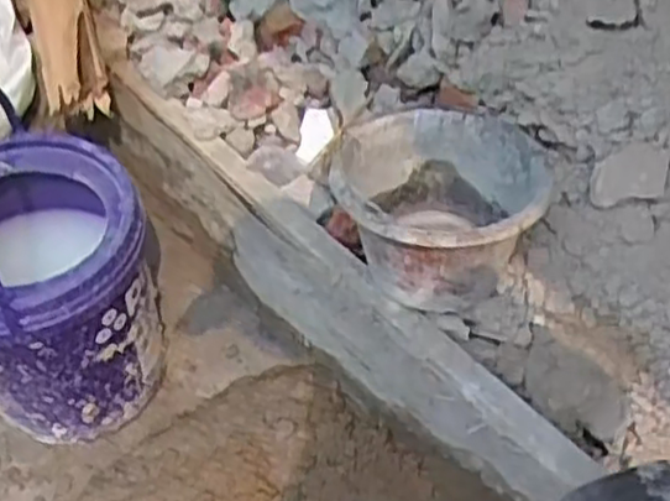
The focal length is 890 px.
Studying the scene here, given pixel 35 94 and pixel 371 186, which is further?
pixel 35 94

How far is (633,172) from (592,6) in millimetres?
213

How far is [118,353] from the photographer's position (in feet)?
3.826

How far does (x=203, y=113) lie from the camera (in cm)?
126.5

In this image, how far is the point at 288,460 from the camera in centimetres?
120.3

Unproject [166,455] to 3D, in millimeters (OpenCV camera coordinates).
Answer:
(-232, 282, 1216)

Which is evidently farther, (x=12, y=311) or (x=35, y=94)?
(x=35, y=94)

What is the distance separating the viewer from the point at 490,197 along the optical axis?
1119mm

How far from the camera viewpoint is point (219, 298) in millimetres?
1440

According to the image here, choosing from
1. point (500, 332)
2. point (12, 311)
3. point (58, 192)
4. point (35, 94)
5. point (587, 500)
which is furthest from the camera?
point (35, 94)

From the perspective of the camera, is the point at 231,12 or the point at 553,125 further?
the point at 231,12

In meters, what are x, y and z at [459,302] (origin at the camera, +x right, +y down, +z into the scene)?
(0.148, 0.062, 1.058)

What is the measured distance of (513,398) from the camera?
40.01 inches

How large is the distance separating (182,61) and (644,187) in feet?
2.128

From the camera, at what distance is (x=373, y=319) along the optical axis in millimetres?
1092

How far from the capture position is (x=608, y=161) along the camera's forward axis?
3.633 feet

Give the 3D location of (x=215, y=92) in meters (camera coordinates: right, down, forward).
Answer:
(-0.170, -0.225, 1.272)

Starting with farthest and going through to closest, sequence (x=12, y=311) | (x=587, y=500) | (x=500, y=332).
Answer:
1. (x=500, y=332)
2. (x=12, y=311)
3. (x=587, y=500)

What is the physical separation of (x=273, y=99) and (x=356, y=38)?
14.6 cm

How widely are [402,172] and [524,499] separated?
42.6cm

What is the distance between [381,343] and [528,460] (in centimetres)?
23.4

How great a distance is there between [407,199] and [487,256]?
0.214 metres

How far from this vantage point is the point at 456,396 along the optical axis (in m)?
1.025
